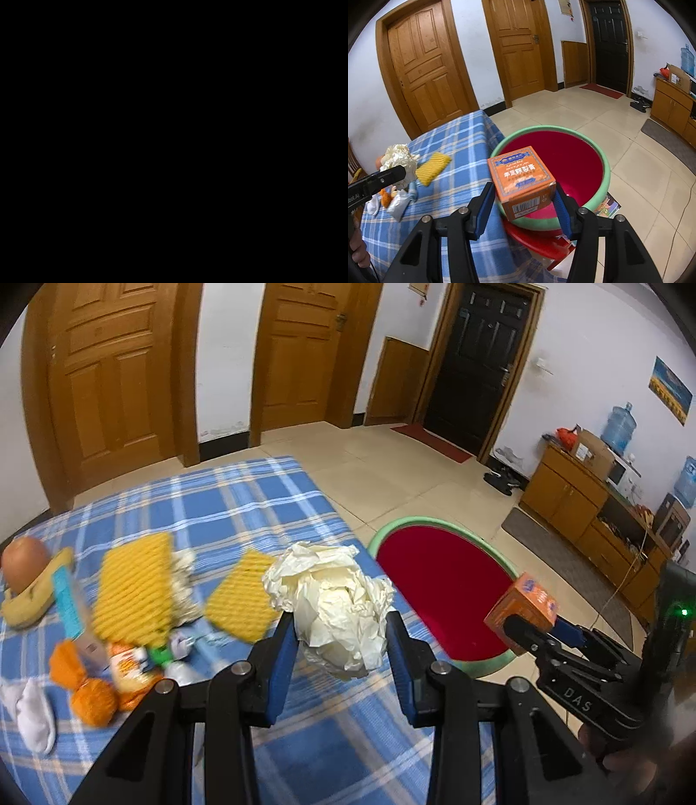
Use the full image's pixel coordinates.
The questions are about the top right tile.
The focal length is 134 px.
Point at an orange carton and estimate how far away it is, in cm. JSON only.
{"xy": [522, 176], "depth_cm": 10.1}
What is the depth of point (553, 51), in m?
1.60
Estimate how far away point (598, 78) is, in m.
2.15
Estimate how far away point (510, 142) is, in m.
0.32
